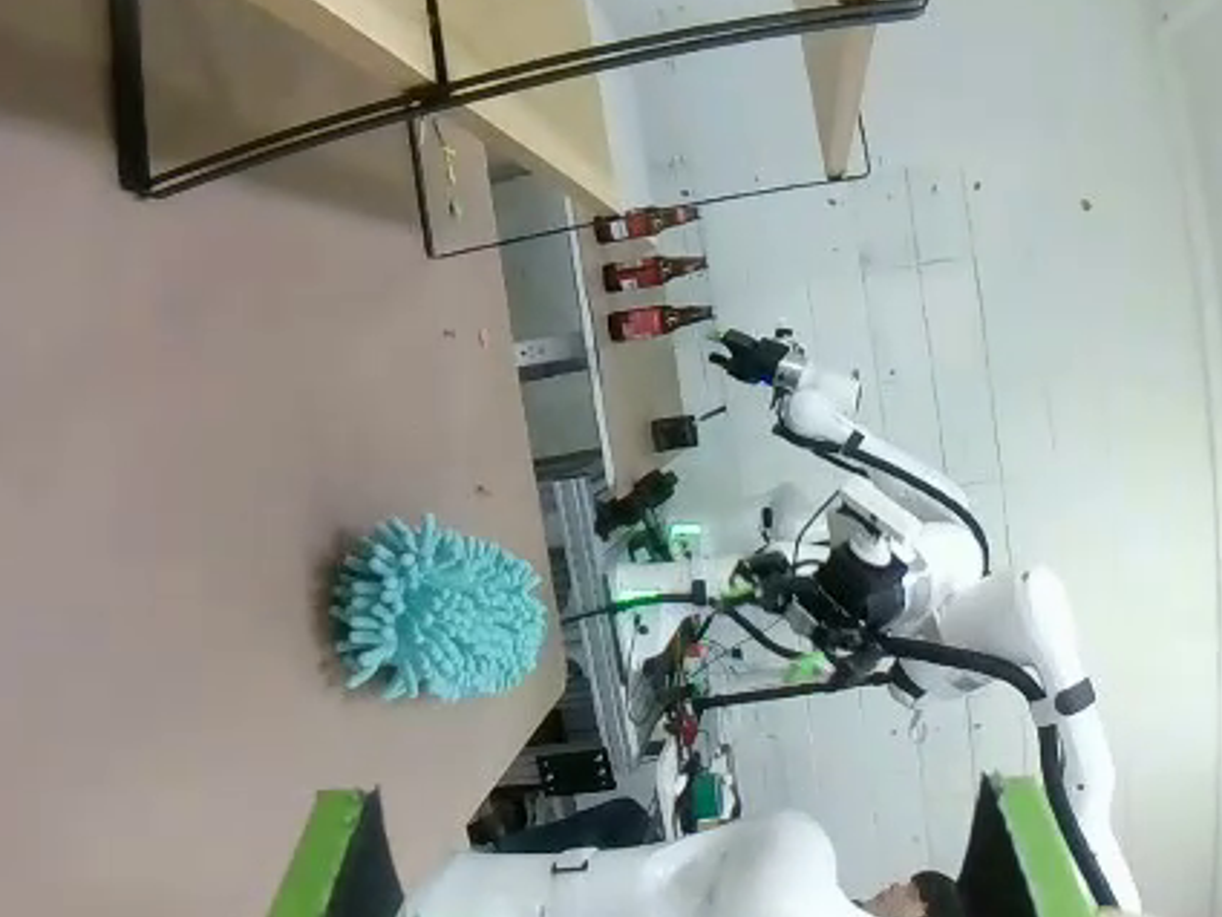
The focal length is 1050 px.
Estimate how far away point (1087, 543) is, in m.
3.044
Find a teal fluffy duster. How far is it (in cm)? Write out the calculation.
Location: (436, 612)
Edge pixels: (439, 526), (439, 696)
Size in the image = 696 − 526 = 170 px
True size ≈ 10.4 cm
Depth = focal length × true size ÷ size in the image = 1050 × 10.4 ÷ 170 = 64.2 cm
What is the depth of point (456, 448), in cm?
83.1
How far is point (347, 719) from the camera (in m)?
0.581
